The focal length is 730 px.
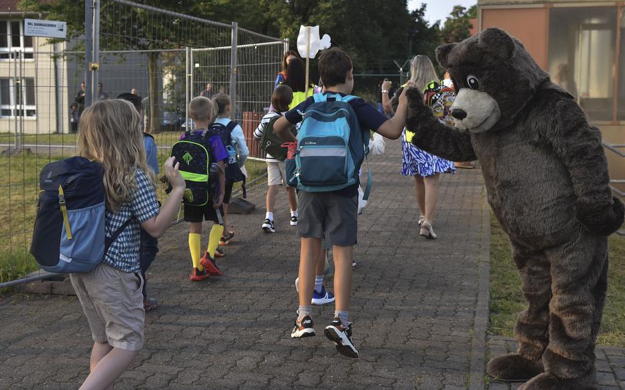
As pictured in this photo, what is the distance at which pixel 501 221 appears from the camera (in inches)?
173

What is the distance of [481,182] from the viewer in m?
13.9

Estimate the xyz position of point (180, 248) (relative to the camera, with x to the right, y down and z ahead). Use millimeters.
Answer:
(-1438, 579, 7965)

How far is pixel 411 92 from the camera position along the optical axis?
479 cm

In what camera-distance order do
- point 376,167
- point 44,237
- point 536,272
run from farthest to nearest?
point 376,167 > point 536,272 > point 44,237

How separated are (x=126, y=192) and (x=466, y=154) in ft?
7.36

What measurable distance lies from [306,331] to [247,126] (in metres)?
8.88

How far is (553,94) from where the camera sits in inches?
163

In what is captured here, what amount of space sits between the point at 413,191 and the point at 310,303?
7808mm

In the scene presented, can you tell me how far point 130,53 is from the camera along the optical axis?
8945 millimetres

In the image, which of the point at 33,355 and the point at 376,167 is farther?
the point at 376,167

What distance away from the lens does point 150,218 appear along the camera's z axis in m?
3.61

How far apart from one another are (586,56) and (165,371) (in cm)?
1052

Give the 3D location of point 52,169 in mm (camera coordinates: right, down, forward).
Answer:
(-1226, -118, 3453)

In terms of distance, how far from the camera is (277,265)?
7.30 m

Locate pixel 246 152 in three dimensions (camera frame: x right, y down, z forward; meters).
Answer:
(-0.73, -0.47, 8.06)

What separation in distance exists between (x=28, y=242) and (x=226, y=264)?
2.47 meters

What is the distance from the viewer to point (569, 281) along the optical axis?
4031mm

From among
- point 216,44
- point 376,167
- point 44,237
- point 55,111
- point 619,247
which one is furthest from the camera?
point 376,167

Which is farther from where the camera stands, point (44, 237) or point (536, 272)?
point (536, 272)

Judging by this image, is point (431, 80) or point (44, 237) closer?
point (44, 237)

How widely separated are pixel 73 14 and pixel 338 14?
3004cm

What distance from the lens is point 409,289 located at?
649 cm
